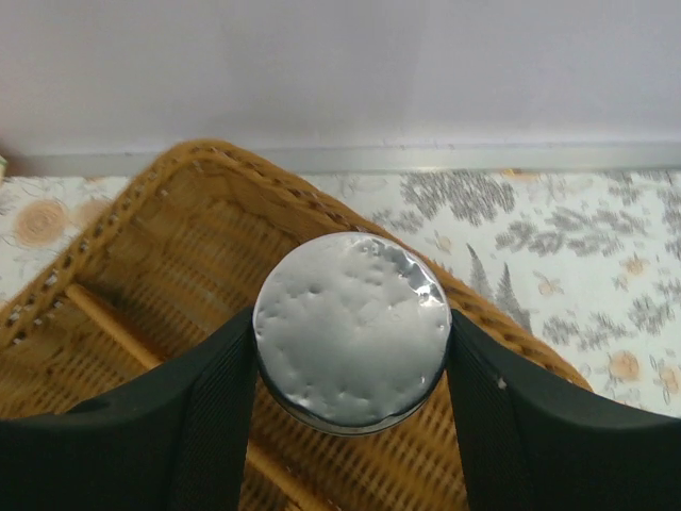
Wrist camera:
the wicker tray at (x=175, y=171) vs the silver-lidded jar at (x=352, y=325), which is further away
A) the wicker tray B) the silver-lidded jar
A)

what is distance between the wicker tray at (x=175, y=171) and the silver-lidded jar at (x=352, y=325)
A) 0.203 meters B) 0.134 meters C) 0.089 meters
A)

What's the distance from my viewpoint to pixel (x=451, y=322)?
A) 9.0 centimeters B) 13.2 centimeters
B)

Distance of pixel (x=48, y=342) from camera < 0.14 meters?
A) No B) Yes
A)

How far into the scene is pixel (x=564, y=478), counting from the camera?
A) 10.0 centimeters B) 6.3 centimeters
B)

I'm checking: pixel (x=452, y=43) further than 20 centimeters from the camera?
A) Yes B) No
A)

